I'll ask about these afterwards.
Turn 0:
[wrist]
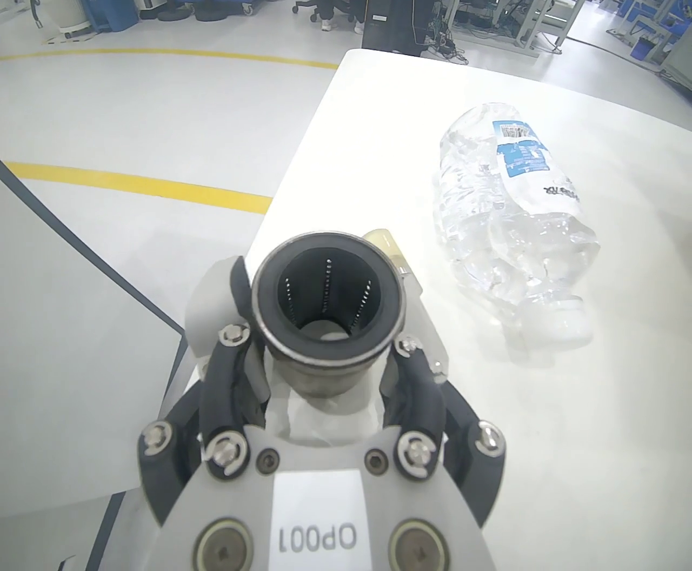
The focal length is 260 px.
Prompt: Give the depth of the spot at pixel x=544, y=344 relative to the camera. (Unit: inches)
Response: Somewhere near 5.1 in.

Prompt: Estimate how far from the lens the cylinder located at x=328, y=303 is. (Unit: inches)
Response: It's about 4.9 in away.

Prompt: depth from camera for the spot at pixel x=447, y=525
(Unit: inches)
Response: I'd say 1.9 in.

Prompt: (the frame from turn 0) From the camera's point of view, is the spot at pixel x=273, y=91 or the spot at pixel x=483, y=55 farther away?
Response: The spot at pixel x=483, y=55 lies farther out.

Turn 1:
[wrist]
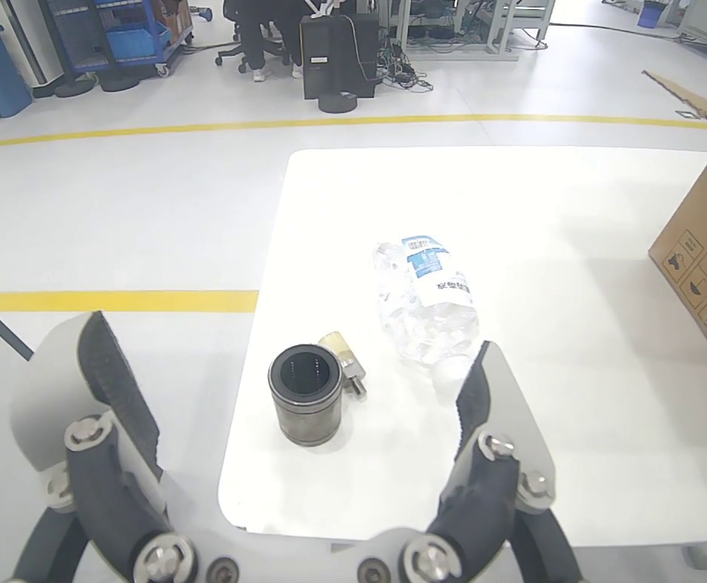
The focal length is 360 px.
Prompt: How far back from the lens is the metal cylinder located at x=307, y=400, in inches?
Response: Somewhere near 9.0 in.

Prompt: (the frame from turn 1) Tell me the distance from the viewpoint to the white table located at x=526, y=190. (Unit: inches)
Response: Somewhere near 22.0 in.

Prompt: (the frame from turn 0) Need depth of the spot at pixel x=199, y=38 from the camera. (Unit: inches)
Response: Its depth is about 80.5 in.

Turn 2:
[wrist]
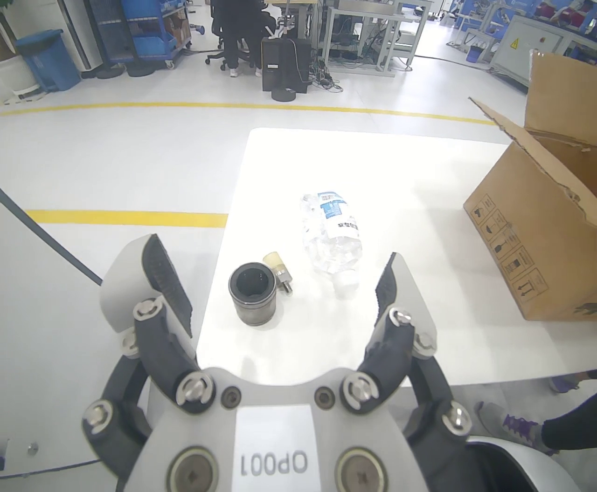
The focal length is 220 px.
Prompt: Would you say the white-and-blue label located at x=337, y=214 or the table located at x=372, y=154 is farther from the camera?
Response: Farther: the table

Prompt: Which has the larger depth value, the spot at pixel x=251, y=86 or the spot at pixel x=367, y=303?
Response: The spot at pixel x=251, y=86, by depth.

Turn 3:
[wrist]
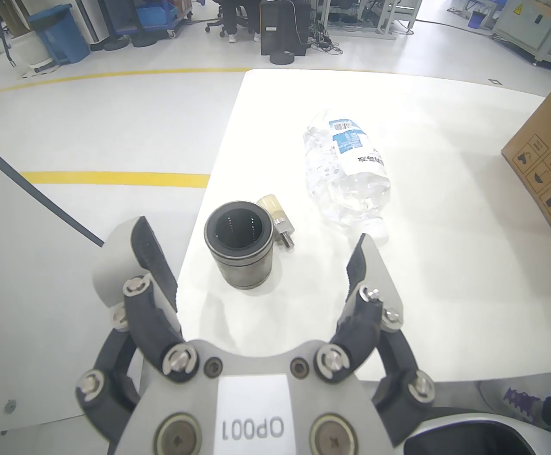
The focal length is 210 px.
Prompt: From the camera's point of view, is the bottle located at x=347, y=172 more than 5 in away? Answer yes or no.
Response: Yes.

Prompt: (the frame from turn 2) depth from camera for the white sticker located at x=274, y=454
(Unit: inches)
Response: I'd say 1.9 in.

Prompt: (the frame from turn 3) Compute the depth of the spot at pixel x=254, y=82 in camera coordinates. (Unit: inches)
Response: Estimated at 17.5 in.

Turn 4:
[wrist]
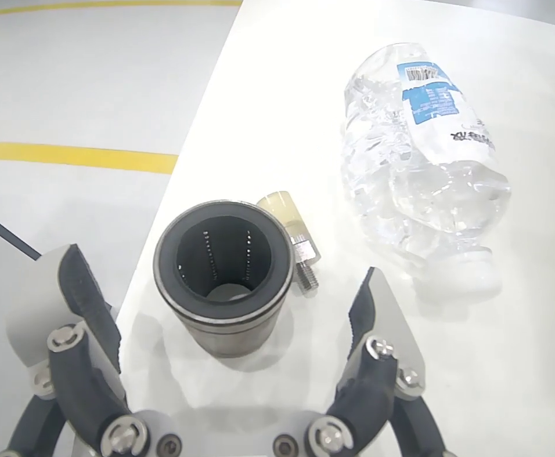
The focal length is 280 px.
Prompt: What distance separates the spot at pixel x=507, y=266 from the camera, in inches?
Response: Approximately 7.6 in.

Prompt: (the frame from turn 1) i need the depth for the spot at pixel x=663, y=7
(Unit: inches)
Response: Maybe 166.6 in.

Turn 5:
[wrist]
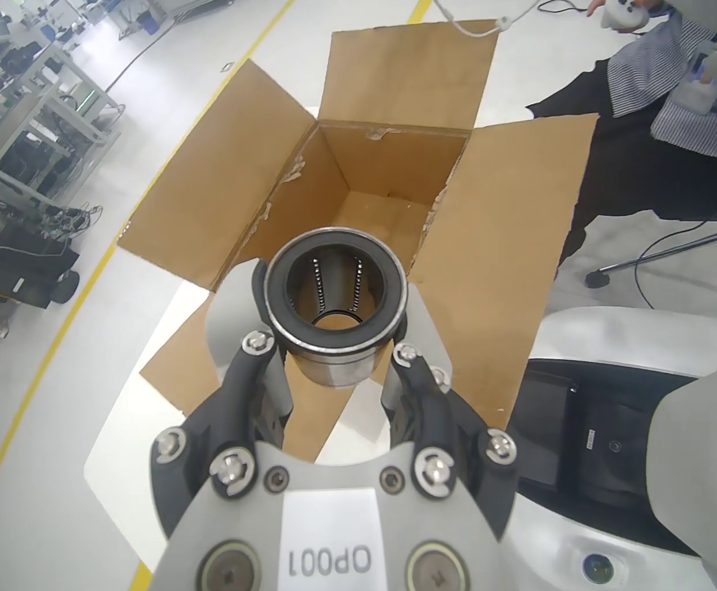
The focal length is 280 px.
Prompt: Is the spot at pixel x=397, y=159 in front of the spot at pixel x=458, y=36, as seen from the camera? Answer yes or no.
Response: No.

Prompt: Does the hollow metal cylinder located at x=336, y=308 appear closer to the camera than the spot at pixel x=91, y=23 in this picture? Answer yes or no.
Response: Yes.

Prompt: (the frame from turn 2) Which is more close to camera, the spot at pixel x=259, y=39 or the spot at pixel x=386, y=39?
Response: The closer one is the spot at pixel x=259, y=39.

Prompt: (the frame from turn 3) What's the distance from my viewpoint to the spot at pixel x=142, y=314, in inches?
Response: I'd say 2.8 in.

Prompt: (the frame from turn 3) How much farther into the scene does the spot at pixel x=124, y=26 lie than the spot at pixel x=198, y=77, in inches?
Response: Close to 24.7 in.

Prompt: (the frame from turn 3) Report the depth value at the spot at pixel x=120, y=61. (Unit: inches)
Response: Maybe 87.3 in.

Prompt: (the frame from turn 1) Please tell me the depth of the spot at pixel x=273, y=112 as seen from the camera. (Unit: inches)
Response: Around 94.8 in.

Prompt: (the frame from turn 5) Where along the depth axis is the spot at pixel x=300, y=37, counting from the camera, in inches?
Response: About 84.9 in from the camera.

